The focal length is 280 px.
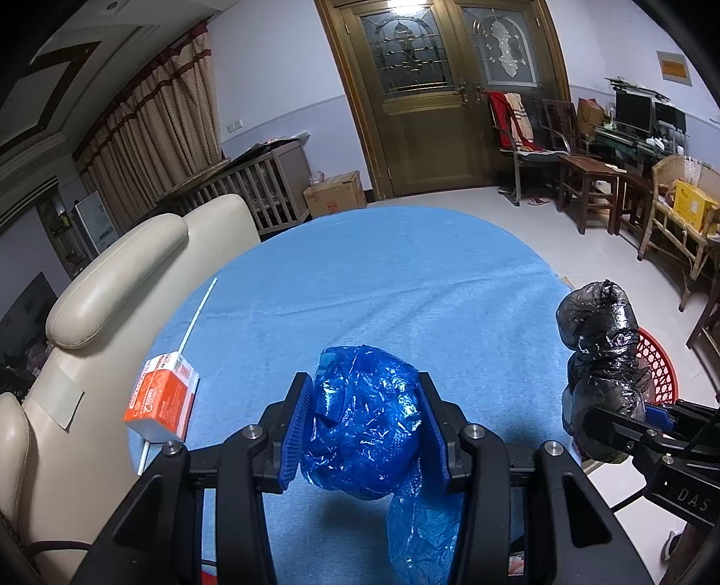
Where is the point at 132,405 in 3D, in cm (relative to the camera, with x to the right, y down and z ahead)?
(-34.5, 14.7, 29.4)

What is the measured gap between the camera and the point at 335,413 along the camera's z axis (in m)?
0.101

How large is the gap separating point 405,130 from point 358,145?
47.0 cm

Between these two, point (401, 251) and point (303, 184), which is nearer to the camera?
point (401, 251)

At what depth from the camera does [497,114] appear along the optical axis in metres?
1.774

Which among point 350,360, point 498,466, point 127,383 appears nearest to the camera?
point 498,466

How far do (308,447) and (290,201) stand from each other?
87.92 inches

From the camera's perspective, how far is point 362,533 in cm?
19.5

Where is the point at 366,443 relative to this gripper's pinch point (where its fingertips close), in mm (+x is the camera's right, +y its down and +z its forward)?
(3, 14, -39)

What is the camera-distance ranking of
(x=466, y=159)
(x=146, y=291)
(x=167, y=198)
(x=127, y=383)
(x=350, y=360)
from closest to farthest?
(x=350, y=360) < (x=127, y=383) < (x=146, y=291) < (x=167, y=198) < (x=466, y=159)

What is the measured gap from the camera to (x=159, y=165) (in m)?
2.326

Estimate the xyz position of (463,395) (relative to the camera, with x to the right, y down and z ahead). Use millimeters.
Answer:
(116, 96, 282)

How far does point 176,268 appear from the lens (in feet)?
2.167

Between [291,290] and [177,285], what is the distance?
0.401 metres

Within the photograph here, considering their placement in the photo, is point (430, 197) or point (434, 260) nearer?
point (434, 260)

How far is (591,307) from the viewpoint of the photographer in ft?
0.339

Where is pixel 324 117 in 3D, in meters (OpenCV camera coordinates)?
(-0.325, -1.793, 2.122)

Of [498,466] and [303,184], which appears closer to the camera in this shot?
[498,466]

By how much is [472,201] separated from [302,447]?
2.527 m

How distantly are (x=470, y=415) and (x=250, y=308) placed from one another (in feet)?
1.481

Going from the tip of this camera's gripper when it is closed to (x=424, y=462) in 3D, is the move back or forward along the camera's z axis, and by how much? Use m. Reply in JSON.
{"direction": "back", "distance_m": 0.043}

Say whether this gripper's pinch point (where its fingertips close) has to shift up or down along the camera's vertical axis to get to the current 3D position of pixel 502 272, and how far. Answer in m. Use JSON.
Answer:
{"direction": "up", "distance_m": 0.095}

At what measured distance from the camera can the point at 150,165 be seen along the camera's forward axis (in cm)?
230.2

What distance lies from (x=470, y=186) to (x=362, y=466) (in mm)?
2924

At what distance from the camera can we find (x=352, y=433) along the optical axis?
95 millimetres

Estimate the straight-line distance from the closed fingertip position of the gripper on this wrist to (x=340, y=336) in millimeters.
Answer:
277

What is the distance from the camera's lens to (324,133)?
2.234 meters
